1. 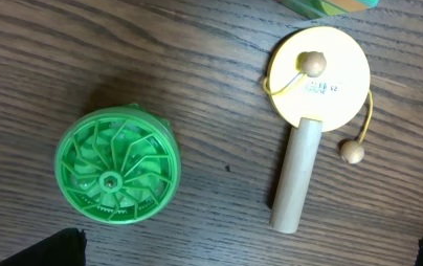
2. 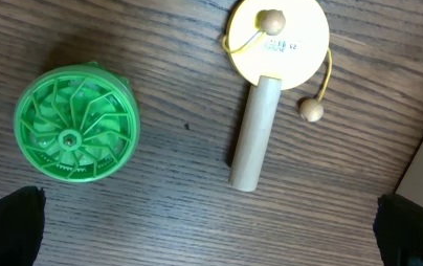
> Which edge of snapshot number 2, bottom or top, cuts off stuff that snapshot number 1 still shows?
top
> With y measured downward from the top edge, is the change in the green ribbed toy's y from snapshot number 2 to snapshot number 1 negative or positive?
positive
